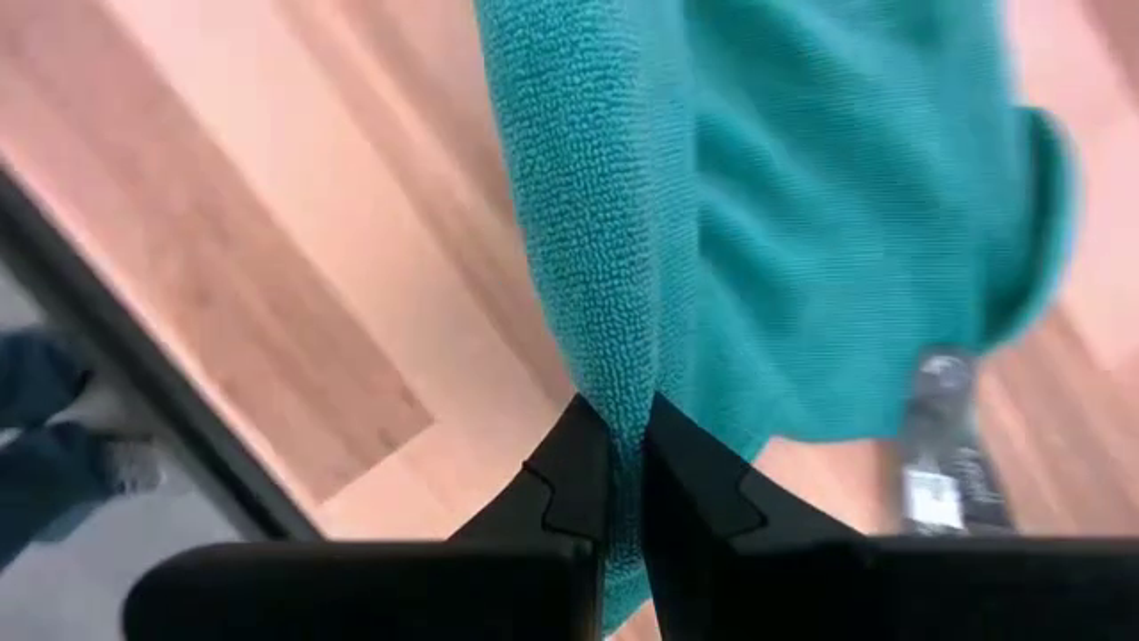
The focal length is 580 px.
Does the width of the small white label exceed 3 cm?
A: No
B: Yes
A
depth from camera for the cloth at x=792, y=180
A: 16.0 cm
B: 11.3 cm
A
